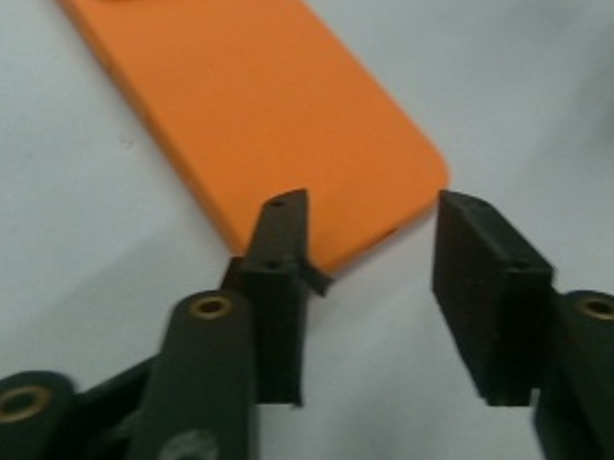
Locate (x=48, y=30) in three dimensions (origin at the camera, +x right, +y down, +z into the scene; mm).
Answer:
(-82, -63, 154)

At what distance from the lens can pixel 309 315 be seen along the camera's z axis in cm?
12.9

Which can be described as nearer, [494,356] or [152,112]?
[494,356]

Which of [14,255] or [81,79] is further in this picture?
[81,79]

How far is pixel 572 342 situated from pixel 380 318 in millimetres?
72

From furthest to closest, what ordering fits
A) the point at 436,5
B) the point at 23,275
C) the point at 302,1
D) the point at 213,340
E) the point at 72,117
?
1. the point at 436,5
2. the point at 302,1
3. the point at 72,117
4. the point at 23,275
5. the point at 213,340

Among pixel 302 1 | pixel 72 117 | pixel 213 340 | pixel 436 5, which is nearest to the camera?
pixel 213 340

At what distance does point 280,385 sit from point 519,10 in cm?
22.9

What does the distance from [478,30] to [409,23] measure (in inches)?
1.39

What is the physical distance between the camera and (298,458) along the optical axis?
0.366 ft

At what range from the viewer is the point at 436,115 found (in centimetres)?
18.1

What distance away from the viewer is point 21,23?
0.501ft

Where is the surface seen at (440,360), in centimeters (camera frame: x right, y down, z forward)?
(3.7, 3.6, 13.3)

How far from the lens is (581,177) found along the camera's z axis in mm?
185

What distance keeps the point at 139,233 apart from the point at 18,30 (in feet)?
0.264

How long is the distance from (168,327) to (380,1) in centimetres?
18.6

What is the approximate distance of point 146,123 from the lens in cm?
14.2

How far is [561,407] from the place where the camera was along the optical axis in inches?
2.66

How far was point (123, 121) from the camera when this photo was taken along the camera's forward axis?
0.475ft

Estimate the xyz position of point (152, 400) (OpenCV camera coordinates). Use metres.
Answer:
(-0.017, 0.019, 0.055)

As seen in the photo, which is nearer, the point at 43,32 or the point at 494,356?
the point at 494,356

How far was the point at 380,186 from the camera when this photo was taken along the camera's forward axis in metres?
0.143

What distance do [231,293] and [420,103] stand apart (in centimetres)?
13.3
